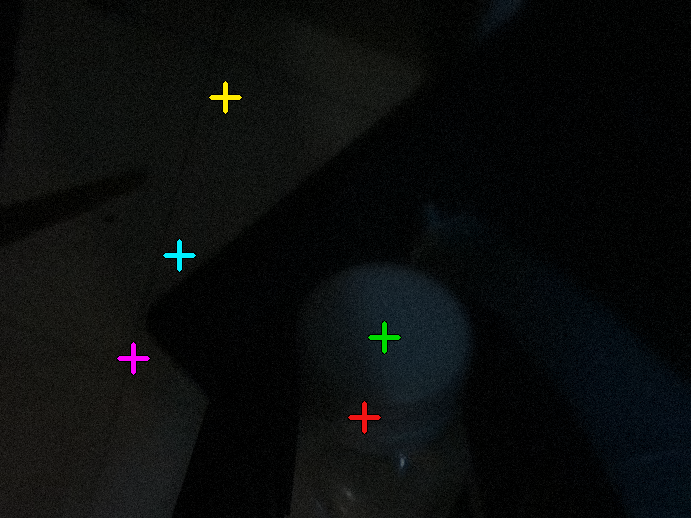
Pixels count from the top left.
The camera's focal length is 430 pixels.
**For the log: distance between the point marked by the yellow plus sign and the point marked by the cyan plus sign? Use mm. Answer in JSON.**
{"answer_mm": 241}

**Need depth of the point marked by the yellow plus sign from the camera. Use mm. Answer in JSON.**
{"answer_mm": 578}

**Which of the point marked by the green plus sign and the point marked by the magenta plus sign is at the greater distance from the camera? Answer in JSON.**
{"answer": "point marked by the magenta plus sign"}

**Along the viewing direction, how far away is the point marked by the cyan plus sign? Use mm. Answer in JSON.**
{"answer_mm": 652}

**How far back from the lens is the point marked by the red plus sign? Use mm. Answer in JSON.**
{"answer_mm": 75}

